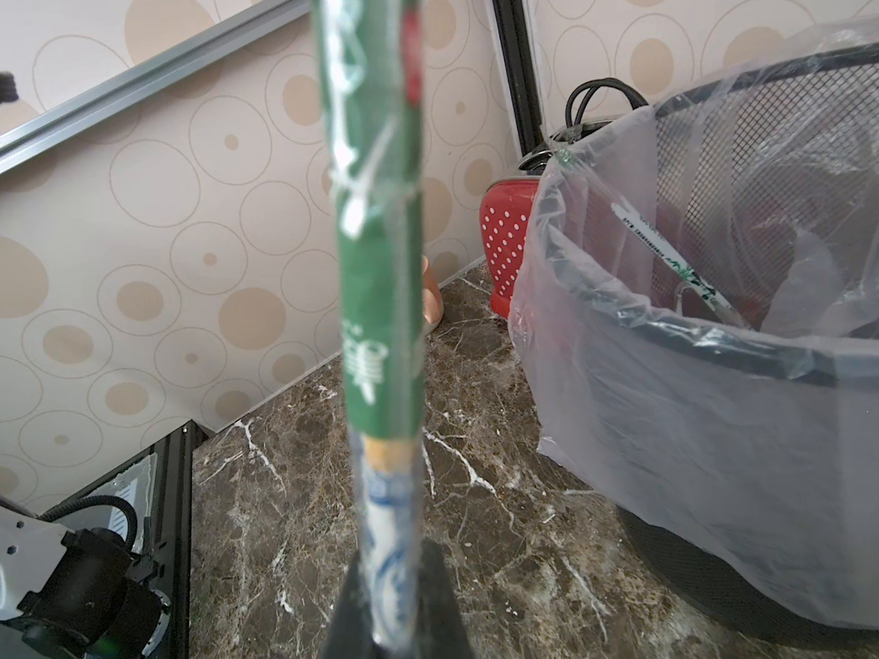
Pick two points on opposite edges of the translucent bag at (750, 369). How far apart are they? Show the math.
Actual size ≈ 27.2 cm
Opposite edges: (750, 62), (750, 582)
Size in pixels = 582 − 62 = 520 px
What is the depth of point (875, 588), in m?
0.16
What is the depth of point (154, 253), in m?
0.58
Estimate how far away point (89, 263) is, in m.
0.55
